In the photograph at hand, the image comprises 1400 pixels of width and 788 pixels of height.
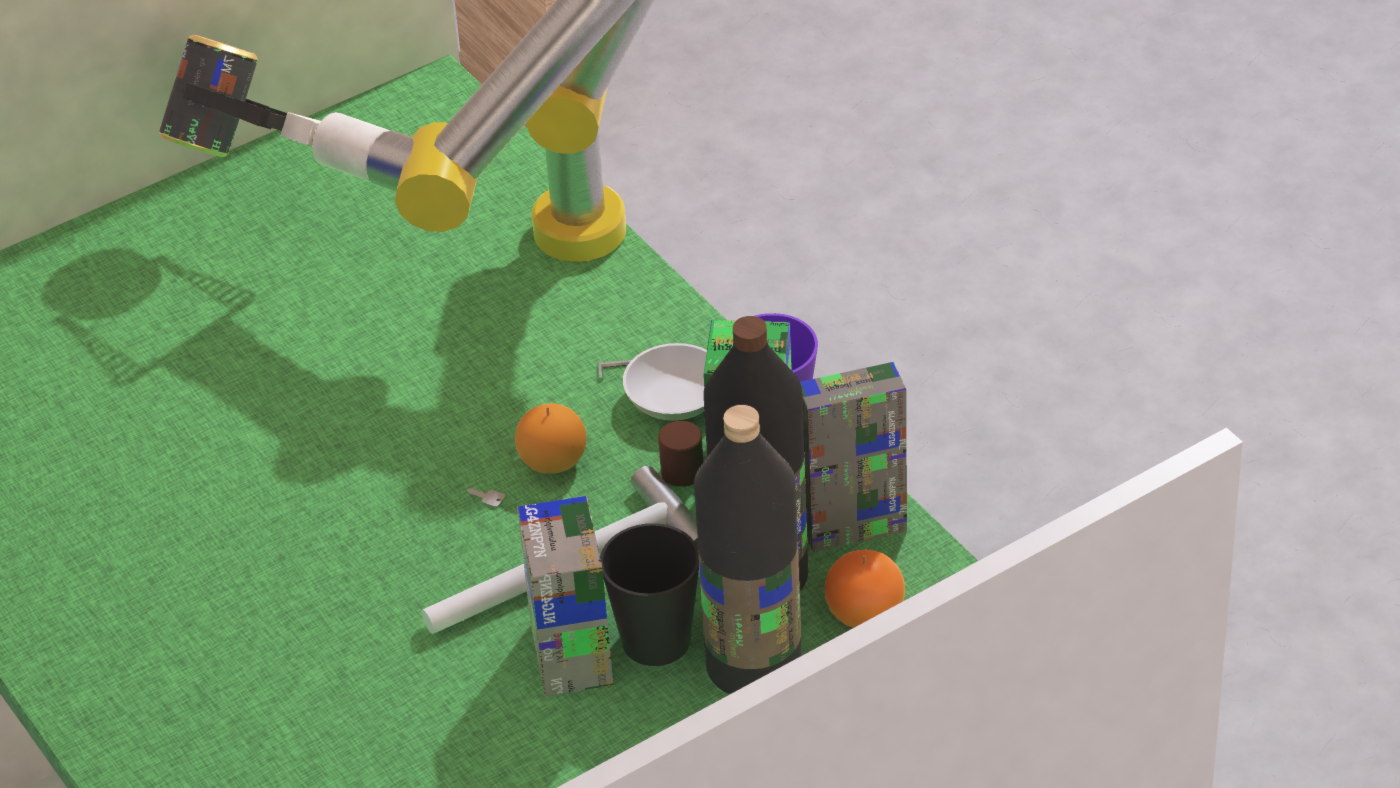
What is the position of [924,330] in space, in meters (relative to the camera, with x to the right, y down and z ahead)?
(0.301, -0.085, 4.622)

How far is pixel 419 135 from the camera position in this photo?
337.1 cm

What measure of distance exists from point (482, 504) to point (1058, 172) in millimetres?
1743

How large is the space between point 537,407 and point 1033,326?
1.43m

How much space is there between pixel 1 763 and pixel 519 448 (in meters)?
1.06

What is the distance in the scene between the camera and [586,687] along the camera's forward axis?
3.13 m

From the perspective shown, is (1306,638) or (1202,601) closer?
(1202,601)

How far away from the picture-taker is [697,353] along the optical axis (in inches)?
134.62

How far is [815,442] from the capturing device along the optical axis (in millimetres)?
3149

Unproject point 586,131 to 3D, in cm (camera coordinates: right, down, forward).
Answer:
(-11.3, -26.2, 344.8)

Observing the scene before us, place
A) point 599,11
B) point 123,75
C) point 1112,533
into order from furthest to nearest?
point 123,75 → point 599,11 → point 1112,533

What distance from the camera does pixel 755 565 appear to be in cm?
299.9

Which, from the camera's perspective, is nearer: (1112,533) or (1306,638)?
(1112,533)

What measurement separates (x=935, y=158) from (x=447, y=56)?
122.2cm

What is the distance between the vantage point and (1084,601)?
9.035 ft

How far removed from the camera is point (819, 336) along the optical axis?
4.62 meters

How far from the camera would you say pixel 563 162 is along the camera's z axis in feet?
11.47

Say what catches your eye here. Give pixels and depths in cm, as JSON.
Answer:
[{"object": "bowl", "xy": [667, 381], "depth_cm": 342.1}, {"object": "bottle", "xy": [747, 555], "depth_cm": 298.9}]
